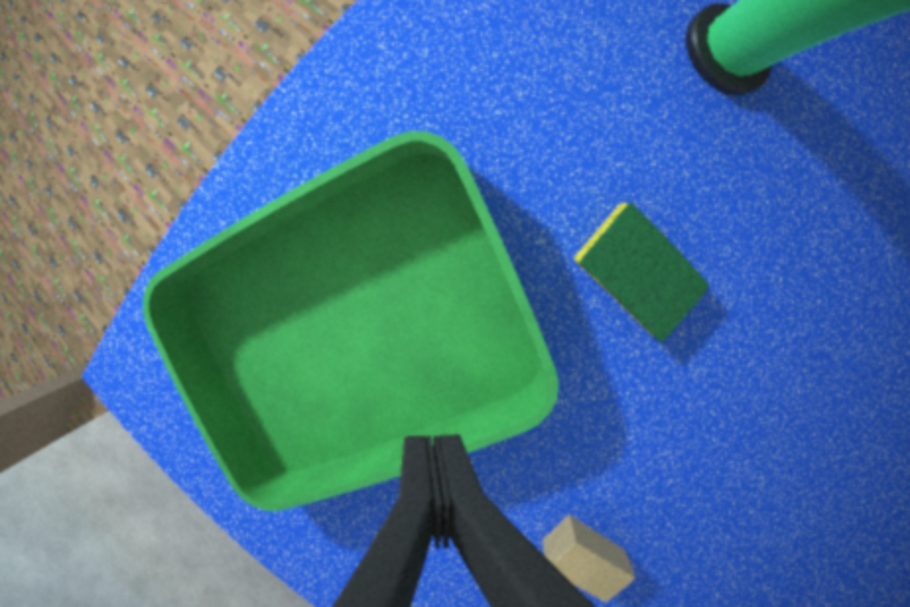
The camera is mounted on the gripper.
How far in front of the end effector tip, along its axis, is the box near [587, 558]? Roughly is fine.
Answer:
Approximately 0.20 m
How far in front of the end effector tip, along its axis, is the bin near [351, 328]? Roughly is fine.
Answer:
Approximately 0.30 m
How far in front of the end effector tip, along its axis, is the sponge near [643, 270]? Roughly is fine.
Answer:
Approximately 0.23 m
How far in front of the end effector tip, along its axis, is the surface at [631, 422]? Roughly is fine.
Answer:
Approximately 0.25 m
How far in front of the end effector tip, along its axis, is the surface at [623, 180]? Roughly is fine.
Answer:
Approximately 0.27 m
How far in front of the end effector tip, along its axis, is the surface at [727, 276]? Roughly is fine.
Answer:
Approximately 0.25 m
